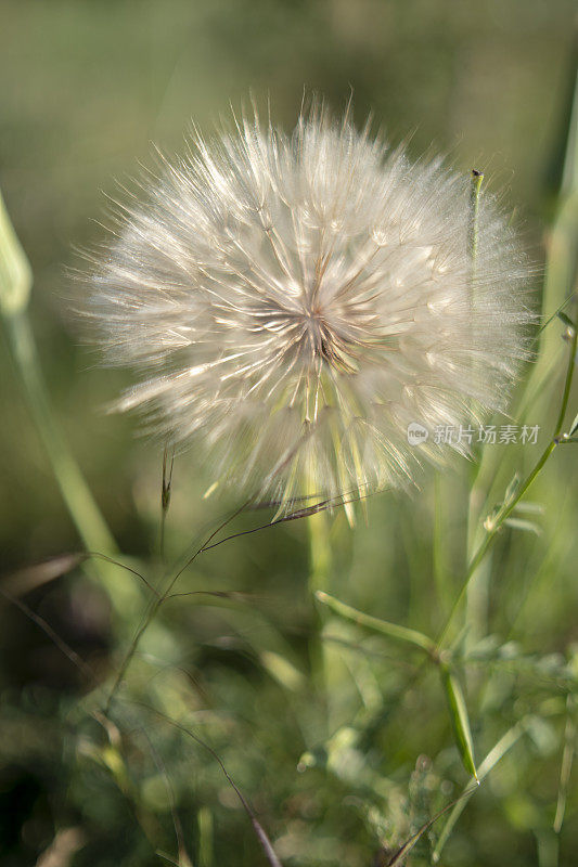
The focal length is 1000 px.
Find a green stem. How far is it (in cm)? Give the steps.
Location: (519, 493)
Opposite edges: (437, 647), (576, 328)
Size in the image = √((576 - 437)² + (647 - 328)²) = 348 px
Real size ≈ 6.0 cm
Distance from the camera = focal length × real size / size in the image = 1000 × 6.0 / 348 = 17.2 cm
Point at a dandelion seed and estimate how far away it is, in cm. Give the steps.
Location: (309, 307)
Opposite edges: (91, 284), (521, 330)
Size in the image = √((521 - 91)² + (330 - 284)²) = 432 px
Real size ≈ 7.9 cm
Distance from the camera = focal length × real size / size in the image = 1000 × 7.9 / 432 = 18.3 cm
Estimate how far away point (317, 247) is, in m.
0.187
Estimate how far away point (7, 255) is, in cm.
21.8
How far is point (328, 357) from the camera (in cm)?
18.4
